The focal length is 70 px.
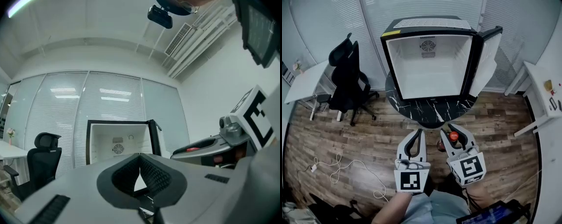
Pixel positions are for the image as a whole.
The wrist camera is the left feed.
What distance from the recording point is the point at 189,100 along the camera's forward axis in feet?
5.719

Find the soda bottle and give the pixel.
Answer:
(193,149)

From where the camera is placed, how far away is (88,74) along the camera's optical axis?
117.3cm

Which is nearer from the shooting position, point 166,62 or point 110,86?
point 110,86

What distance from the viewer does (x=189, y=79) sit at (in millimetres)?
1795

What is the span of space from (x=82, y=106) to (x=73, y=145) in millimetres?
592

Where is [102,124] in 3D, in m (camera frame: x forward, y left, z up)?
(0.402, 0.222, -0.073)

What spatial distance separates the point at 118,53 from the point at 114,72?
31.58 inches

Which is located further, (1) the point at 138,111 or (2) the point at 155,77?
(2) the point at 155,77

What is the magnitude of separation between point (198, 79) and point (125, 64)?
5.984 feet

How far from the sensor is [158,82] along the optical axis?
1.727 meters

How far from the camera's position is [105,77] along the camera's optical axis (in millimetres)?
1286

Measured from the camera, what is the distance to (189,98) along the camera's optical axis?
177.8cm

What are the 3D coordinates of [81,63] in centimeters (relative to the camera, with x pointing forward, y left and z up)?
(119.8, 124.0, 108.0)

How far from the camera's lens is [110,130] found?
1.703ft

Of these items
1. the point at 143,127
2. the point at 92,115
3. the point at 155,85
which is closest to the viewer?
the point at 143,127

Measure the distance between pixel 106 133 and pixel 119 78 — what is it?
1.188 meters

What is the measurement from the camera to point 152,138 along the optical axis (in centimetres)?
48.3
